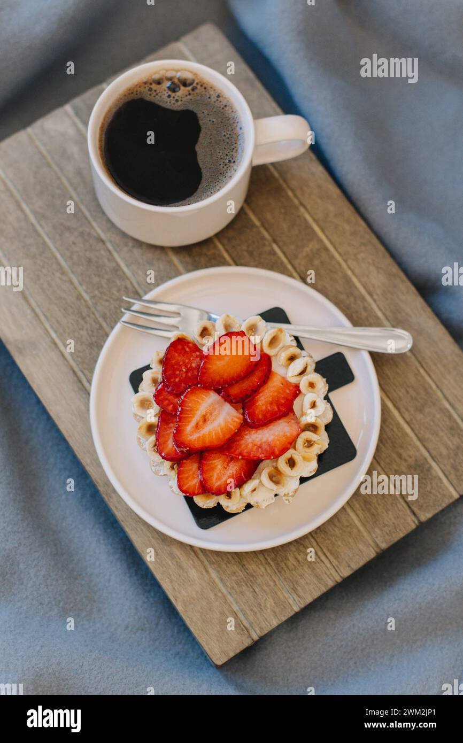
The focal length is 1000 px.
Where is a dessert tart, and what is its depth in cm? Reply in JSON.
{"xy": [232, 413], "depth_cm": 53.6}
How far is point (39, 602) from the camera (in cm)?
62.6
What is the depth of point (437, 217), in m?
0.637
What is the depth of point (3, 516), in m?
0.631
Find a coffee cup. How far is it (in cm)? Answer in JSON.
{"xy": [211, 207], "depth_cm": 55.0}
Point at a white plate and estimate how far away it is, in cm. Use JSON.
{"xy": [134, 460], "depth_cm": 57.1}
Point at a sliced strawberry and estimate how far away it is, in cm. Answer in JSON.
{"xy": [264, 439], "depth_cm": 53.4}
